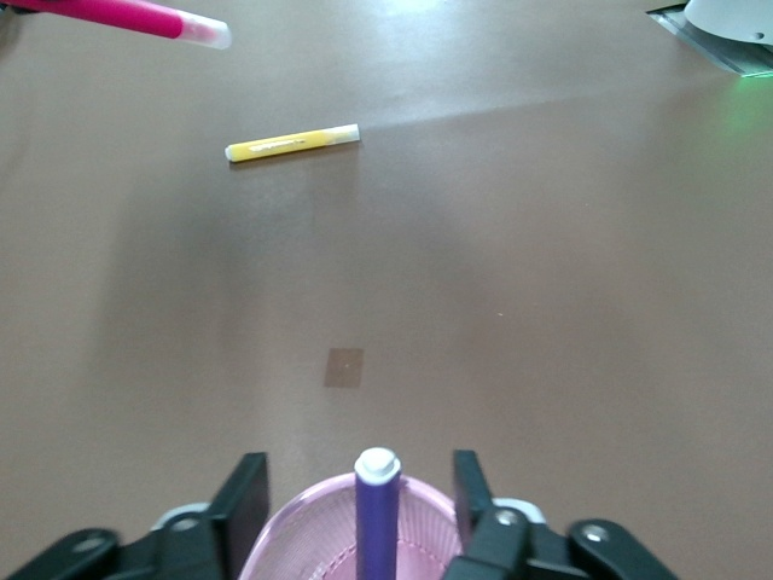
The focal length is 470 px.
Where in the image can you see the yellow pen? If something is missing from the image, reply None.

column 292, row 144

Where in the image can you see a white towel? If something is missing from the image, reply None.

None

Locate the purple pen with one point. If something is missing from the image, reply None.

column 377, row 514

